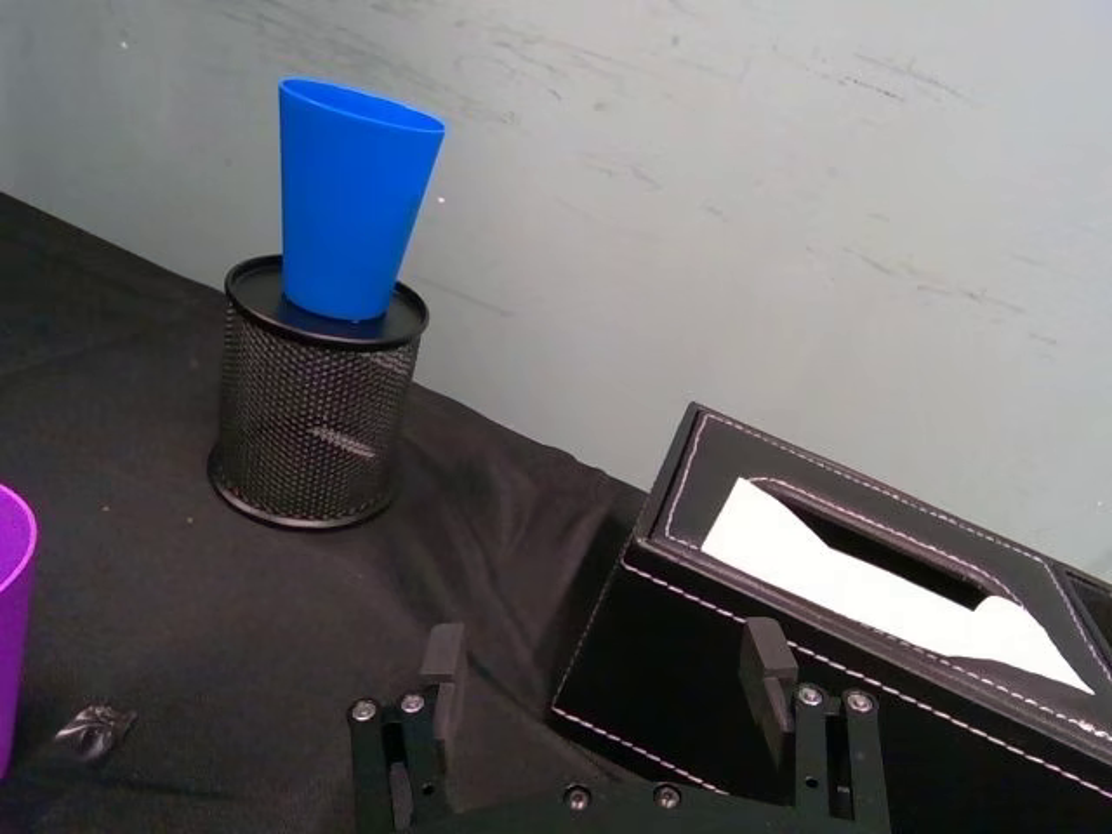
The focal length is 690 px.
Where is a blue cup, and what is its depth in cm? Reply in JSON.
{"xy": [360, 152], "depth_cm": 24.2}
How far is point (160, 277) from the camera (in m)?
0.463
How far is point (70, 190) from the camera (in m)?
0.851
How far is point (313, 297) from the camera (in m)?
0.277
